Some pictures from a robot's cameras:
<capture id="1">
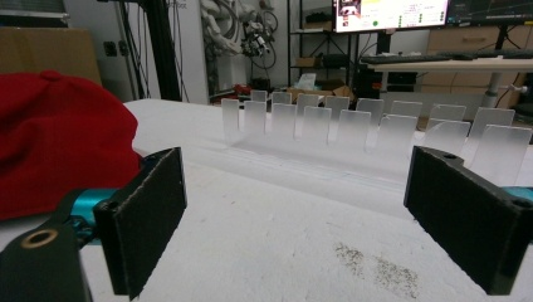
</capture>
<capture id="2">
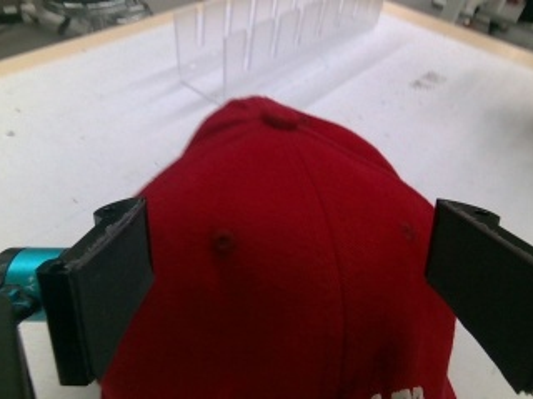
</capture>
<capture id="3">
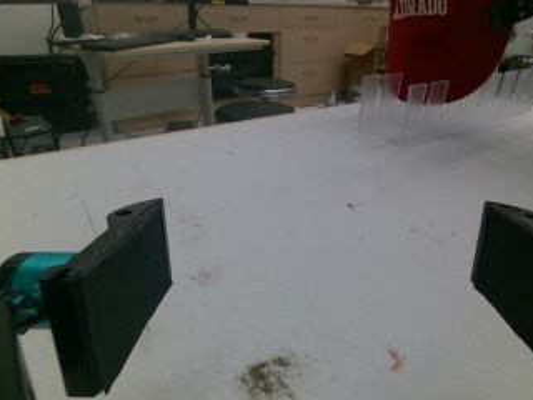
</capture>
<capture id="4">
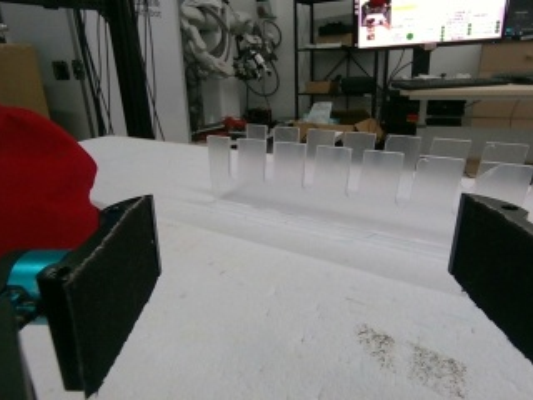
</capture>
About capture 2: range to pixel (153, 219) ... 11 cm.
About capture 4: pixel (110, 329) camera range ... 7 cm.
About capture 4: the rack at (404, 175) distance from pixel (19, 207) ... 27 cm.
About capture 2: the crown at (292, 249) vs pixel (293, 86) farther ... Pixel (293, 86).
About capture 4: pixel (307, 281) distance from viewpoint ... 23 cm.
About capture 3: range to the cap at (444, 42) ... 37 cm.
